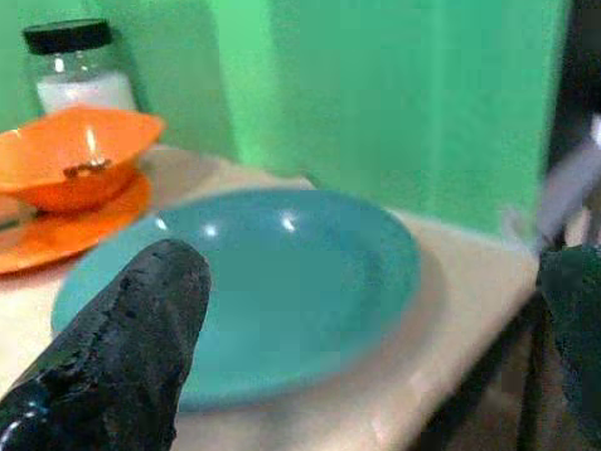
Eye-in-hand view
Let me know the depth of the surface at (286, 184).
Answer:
500 millimetres
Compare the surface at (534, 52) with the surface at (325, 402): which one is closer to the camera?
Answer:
The surface at (325, 402)
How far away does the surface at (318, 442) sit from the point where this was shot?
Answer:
238 millimetres
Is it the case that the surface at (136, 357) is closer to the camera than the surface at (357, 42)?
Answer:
Yes
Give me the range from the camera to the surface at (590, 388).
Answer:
78 millimetres
